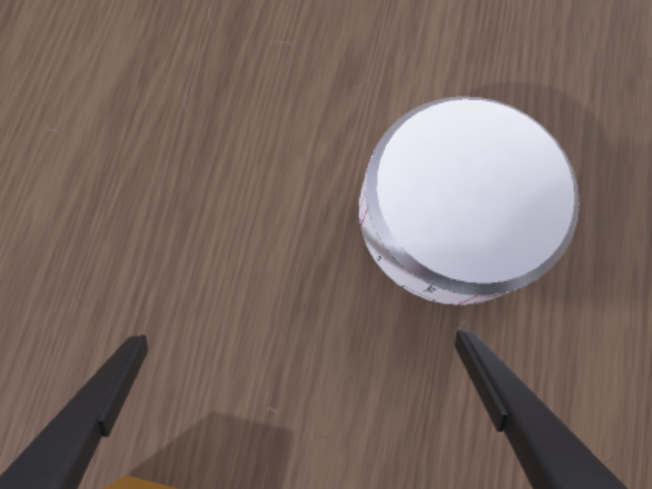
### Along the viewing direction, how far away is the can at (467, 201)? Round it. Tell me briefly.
Maybe 0.19 m.

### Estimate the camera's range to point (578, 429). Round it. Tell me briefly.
0.20 m or so.

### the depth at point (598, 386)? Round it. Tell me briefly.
Roughly 0.21 m.

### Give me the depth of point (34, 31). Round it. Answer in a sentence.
It's roughly 0.24 m from the lens.

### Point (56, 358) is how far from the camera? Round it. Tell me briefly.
Roughly 0.20 m.

